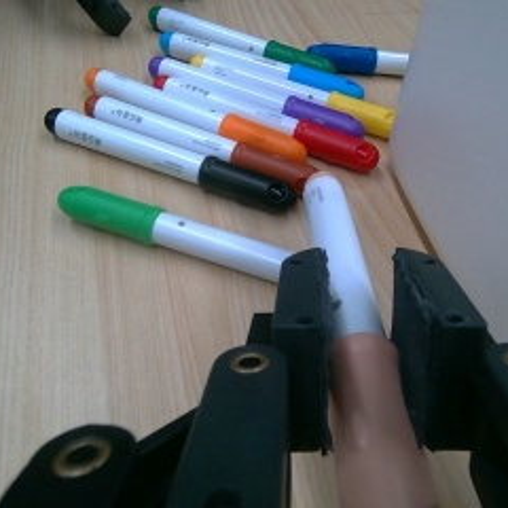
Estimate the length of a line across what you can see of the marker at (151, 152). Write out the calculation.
True size ≈ 13.2 cm
Endpoints: (48, 116), (293, 203)
Apparent size = √((293 − 48)² + (203 − 116)²) = 260 px
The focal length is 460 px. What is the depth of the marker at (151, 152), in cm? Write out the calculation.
Depth = focal length × true size ÷ apparent size = 460 × 13.2 ÷ 260 = 23.4 cm
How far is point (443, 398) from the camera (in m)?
0.07
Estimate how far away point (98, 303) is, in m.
0.19
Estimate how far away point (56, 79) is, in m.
0.27
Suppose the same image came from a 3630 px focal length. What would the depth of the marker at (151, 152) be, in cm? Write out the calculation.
Depth = focal length × true size ÷ apparent size = 3630 × 13.2 ÷ 260 = 184.3 cm
